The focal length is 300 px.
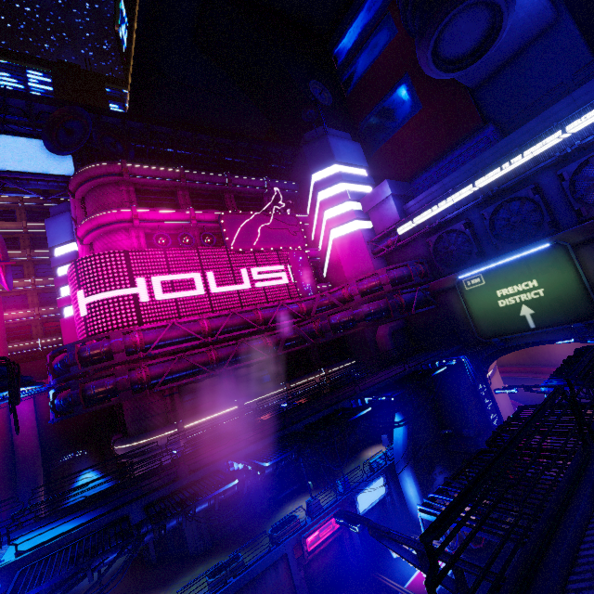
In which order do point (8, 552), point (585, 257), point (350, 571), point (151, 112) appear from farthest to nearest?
point (151, 112)
point (350, 571)
point (585, 257)
point (8, 552)

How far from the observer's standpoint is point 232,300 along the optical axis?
1088 inches

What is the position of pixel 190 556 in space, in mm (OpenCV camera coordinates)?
(-7799, 19038, 21797)

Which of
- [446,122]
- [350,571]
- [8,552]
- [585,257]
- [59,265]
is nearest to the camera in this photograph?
[8,552]

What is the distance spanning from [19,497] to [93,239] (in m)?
21.3

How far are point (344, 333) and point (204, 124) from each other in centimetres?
6133

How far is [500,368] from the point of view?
6125 centimetres

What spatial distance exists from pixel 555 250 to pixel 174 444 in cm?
3038

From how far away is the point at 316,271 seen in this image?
3712cm

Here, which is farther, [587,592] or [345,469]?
[345,469]

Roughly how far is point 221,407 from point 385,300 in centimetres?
1639

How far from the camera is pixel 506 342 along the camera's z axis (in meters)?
23.4

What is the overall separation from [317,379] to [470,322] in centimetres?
1519

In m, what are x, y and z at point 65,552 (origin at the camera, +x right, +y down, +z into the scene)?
(-7.45, 8.23, 9.55)

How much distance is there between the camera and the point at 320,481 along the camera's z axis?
1083 inches

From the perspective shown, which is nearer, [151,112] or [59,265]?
[59,265]

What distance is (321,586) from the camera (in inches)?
814

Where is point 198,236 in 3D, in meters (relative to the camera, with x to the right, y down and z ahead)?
(-9.83, -6.05, 29.55)

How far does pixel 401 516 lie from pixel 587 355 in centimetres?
2486

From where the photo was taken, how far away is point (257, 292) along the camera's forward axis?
2933 cm

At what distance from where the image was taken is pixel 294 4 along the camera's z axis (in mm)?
46688

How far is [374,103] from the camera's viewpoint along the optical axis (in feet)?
131

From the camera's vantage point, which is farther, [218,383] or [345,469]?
[345,469]
